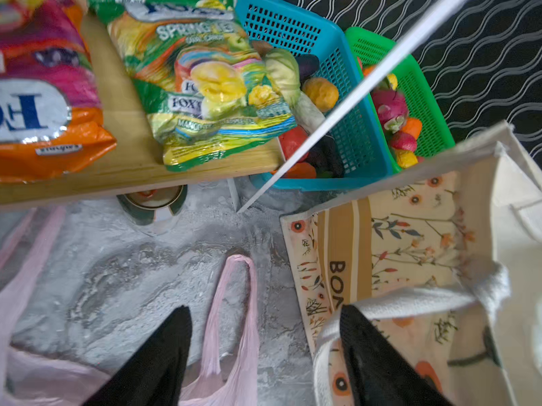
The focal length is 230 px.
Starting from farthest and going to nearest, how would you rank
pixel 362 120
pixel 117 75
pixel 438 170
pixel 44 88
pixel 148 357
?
pixel 362 120 > pixel 438 170 > pixel 117 75 > pixel 44 88 > pixel 148 357

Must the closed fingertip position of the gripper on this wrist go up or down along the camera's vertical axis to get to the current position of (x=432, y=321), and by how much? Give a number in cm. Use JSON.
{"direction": "down", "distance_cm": 3.2}

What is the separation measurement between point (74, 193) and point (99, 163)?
24mm

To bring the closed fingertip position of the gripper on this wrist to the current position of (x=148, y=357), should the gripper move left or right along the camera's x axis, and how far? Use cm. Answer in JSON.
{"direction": "left", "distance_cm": 3.4}

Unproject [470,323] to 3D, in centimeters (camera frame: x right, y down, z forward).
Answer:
(11.5, 6.5, 13.7)

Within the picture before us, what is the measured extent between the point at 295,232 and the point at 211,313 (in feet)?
0.58

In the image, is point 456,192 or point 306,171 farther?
point 306,171

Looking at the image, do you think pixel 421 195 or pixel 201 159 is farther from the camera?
pixel 421 195

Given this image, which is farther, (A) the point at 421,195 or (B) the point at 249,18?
(B) the point at 249,18

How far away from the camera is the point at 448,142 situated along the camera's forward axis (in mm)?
557

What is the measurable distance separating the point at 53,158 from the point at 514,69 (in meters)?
0.77

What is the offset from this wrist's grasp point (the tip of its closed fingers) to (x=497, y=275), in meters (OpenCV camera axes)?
(0.128, -0.008, 0.034)

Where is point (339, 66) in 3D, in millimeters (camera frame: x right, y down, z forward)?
(147, -278, 479)

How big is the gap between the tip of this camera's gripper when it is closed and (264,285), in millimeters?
268

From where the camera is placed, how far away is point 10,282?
0.771 ft

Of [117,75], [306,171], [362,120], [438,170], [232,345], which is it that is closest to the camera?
[117,75]

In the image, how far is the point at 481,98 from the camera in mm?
525

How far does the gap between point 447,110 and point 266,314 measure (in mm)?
646

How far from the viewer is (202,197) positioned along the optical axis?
0.35 metres

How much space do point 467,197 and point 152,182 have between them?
237 millimetres

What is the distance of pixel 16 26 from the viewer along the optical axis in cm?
12.7

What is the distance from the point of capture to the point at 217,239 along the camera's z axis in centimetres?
34.2

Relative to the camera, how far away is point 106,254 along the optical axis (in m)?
0.28

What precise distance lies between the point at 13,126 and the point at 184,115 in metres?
0.10

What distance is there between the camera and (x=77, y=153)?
142mm

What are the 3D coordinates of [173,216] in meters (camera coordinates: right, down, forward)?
(-0.101, 0.012, 0.234)

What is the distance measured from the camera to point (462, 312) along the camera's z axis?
5.60 inches
